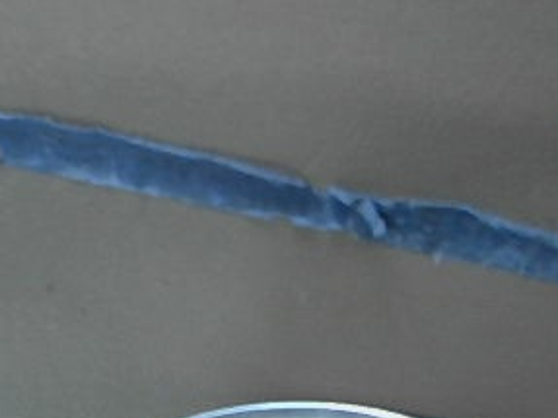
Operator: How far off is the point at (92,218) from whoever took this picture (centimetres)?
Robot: 15.3 cm.
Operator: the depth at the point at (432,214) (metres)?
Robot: 0.140 m.
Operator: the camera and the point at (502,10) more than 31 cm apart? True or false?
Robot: False.
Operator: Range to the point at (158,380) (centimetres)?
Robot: 16.1 cm.
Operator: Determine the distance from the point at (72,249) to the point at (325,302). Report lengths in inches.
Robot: 1.8 in.
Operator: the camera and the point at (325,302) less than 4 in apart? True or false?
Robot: False.
